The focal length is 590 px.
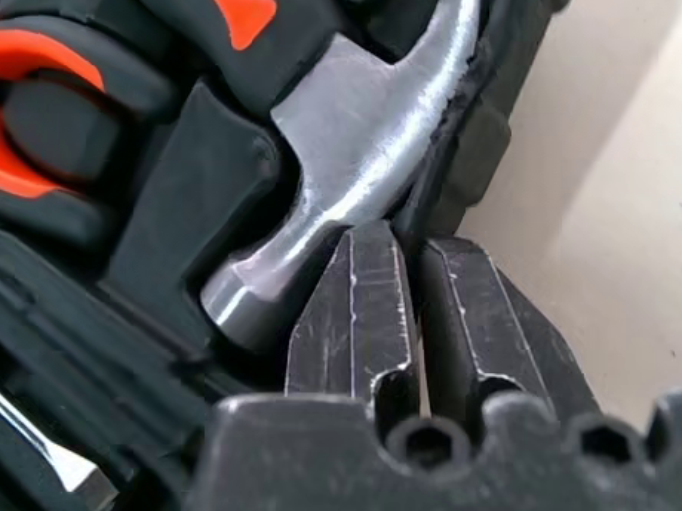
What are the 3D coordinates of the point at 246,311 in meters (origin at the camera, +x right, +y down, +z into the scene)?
(-0.019, 0.011, 0.120)

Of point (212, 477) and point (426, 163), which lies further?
point (426, 163)

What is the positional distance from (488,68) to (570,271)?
0.045 meters

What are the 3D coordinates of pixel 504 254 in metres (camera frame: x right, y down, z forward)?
(0.035, 0.000, 0.125)

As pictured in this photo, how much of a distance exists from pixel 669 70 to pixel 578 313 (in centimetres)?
5.6

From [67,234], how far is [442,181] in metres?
0.089

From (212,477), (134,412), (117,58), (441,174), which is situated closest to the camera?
(212,477)

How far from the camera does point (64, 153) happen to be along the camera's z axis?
0.470ft

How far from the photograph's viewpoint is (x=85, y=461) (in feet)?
0.424

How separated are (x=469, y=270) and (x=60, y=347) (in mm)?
98

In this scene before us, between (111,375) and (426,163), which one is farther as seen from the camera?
(111,375)

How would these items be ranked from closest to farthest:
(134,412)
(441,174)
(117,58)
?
(441,174)
(134,412)
(117,58)

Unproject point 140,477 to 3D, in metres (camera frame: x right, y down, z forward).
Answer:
(-0.041, 0.046, 0.126)

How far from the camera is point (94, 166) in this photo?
14.5 cm

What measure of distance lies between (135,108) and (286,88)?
42mm

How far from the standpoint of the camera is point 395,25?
0.410 feet

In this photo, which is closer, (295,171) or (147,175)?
(295,171)

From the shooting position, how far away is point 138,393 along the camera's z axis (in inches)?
4.82

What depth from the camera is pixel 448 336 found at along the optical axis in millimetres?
72

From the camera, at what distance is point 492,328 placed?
0.226ft

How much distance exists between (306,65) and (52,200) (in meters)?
0.067

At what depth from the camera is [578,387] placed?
2.45 inches

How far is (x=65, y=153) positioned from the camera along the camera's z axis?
0.143 m
